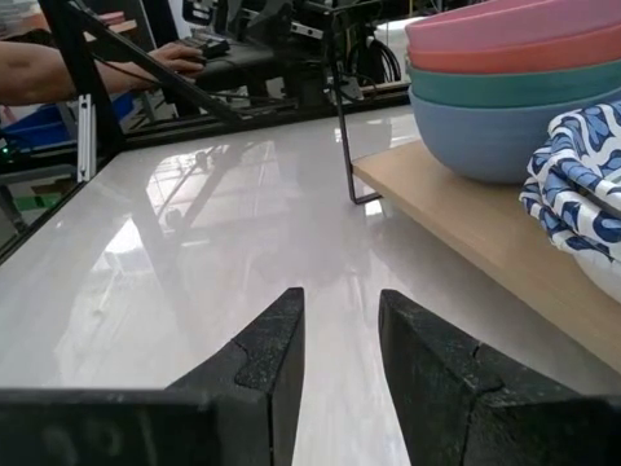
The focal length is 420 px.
Estimate the camera's range to the surface at (494, 78).
A. 27.1cm
B. 7.6cm
C. 14.4cm
A.
Can you tell how far the surface at (290, 152) is from the camera?
A. 263.5cm
B. 125.7cm
C. 59.9cm
D. 28.6cm
C.
Depth-wise, the surface at (153, 64) or the surface at (272, 425): which comes first?
A. the surface at (153, 64)
B. the surface at (272, 425)
B.
From this vantage point, how far off is the surface at (487, 109)?
A. 17.1cm
B. 76.6cm
C. 46.5cm
D. 28.2cm
D.
Can you tell how far the surface at (415, 201) is from the camera?
A. 15.0cm
B. 70.4cm
C. 32.5cm
D. 152.4cm
C.
What's the distance from my viewpoint to the surface at (595, 337)?
A. 19.9cm
B. 9.7cm
A.
